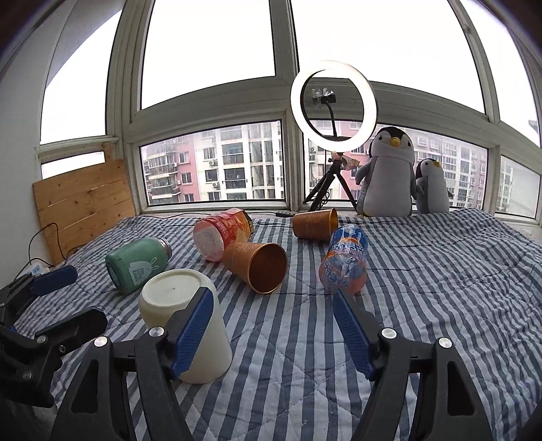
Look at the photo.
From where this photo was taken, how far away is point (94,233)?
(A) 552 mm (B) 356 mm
A

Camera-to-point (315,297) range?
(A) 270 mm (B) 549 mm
A

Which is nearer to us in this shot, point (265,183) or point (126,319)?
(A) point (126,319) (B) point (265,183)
A

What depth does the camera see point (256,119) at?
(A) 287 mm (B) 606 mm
B

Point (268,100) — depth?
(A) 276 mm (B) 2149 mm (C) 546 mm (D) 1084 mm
C

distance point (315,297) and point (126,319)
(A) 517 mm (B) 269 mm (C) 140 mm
B

